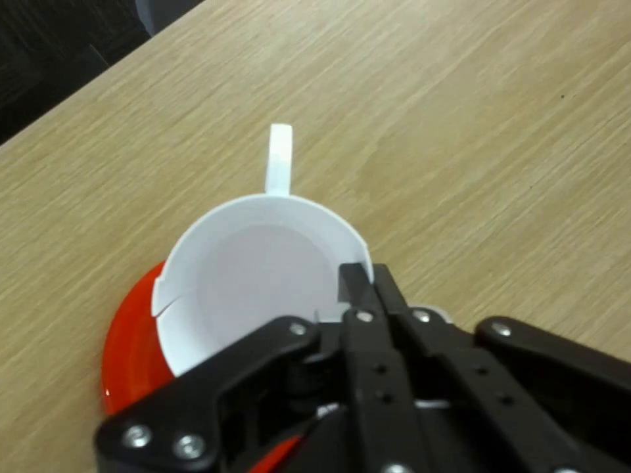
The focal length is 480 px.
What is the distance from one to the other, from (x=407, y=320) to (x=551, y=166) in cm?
23.6

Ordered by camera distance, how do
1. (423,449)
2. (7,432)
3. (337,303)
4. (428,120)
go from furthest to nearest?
(428,120) > (7,432) > (337,303) > (423,449)

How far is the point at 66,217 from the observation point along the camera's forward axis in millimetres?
244

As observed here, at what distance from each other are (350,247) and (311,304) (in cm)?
2.8

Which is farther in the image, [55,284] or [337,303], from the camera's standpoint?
[55,284]

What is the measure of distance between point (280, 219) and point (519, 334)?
0.090 meters

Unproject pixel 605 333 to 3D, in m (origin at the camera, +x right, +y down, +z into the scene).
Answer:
(0.185, 0.062, 0.324)

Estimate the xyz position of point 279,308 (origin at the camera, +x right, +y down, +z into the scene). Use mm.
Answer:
(-14, 28, 185)

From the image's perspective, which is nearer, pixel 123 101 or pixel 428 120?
pixel 123 101

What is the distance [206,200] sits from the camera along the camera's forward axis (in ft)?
0.861

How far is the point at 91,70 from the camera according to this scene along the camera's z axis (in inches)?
39.12

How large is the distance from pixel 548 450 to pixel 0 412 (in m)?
0.258

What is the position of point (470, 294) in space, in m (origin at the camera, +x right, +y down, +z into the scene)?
(0.094, 0.036, 0.302)

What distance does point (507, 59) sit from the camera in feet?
1.014

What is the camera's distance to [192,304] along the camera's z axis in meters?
0.179

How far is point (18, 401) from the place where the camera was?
0.236 m

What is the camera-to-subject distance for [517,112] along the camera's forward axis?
1.022ft

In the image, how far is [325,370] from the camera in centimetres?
12.3

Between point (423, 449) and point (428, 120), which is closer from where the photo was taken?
point (423, 449)

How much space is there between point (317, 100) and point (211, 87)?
0.060 m

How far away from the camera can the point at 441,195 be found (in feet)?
0.978

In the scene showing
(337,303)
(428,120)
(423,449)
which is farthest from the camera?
(428,120)

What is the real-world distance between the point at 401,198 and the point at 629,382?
19.4 cm
